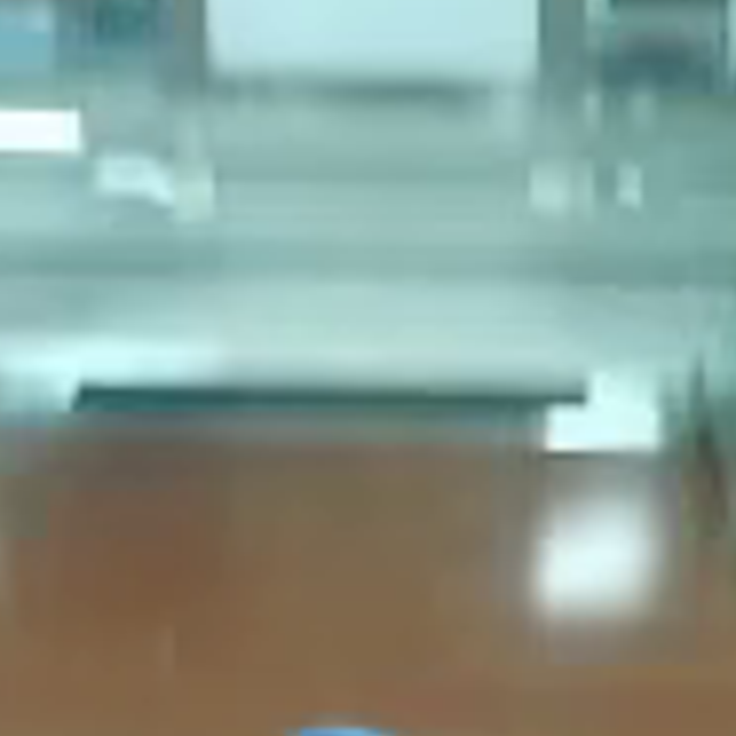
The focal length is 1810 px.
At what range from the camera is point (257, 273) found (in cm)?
168.4

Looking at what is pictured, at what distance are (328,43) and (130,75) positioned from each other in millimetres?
179

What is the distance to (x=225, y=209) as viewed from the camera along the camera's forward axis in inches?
65.58

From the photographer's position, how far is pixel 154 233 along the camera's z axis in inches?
66.14

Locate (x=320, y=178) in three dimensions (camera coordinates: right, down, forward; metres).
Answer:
(-0.042, -0.169, 1.646)

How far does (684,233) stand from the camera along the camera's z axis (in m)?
1.616

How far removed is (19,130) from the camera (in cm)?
165.7

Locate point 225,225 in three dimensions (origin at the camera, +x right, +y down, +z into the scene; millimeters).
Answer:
(-129, -129, 1670)

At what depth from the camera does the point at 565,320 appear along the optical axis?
1.662 m

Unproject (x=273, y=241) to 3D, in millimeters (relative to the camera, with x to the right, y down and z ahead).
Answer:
(-86, -115, 1672)

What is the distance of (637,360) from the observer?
1.678 metres

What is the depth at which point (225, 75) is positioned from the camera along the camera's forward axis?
5.320ft

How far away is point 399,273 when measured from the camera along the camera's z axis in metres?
1.669
